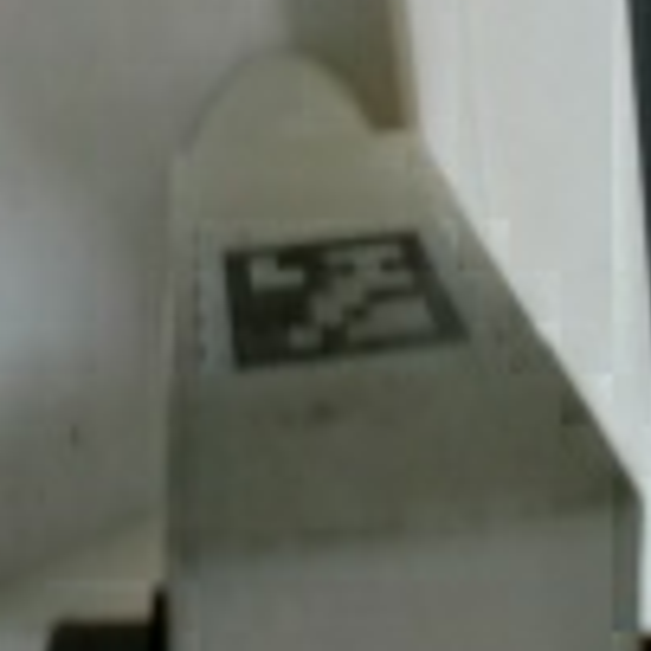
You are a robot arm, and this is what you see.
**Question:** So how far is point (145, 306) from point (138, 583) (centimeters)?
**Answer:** That's roughly 2.3 cm.

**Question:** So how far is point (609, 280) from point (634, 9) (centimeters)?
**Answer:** That's roughly 3.6 cm.

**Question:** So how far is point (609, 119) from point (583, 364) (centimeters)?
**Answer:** That's roughly 1.8 cm.

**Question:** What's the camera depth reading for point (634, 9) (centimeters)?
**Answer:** Close to 15.6 cm.

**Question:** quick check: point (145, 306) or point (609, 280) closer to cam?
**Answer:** Point (609, 280) is closer to the camera.

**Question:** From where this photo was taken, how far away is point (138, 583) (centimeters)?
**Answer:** Point (138, 583) sits about 15.0 cm away.

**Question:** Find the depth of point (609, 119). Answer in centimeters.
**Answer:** 12.7 cm or so.

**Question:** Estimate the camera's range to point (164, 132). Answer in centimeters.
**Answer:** That's 15.0 cm.

